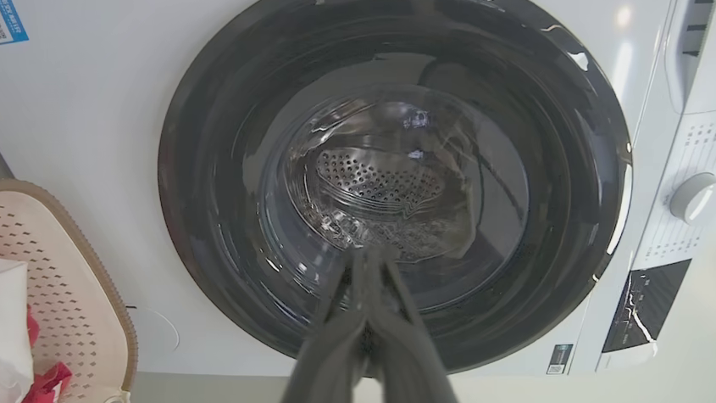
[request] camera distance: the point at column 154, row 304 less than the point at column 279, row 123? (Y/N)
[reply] N
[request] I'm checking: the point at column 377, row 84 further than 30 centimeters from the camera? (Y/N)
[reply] Y
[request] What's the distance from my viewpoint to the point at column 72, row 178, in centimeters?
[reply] 49.4 centimeters
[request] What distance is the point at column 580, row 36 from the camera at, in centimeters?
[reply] 36.5 centimeters
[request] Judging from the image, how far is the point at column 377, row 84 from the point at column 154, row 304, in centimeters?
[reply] 45.1 centimeters
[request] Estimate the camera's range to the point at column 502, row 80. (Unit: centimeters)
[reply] 40.5 centimeters
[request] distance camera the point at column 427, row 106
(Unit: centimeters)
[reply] 44.5 centimeters
